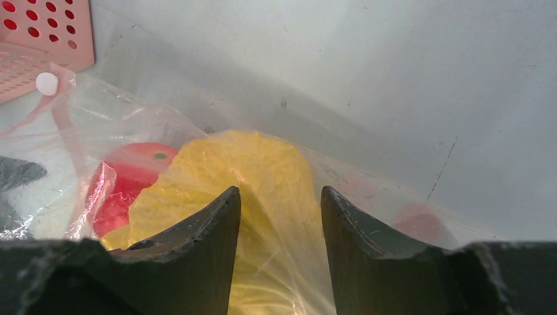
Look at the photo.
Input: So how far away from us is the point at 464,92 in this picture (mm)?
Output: 156
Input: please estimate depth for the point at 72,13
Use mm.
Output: 272
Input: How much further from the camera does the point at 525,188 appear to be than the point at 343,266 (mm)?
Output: 54
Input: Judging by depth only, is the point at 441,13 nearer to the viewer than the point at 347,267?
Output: no
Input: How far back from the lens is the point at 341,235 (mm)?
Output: 94
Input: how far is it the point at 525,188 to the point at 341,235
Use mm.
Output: 120
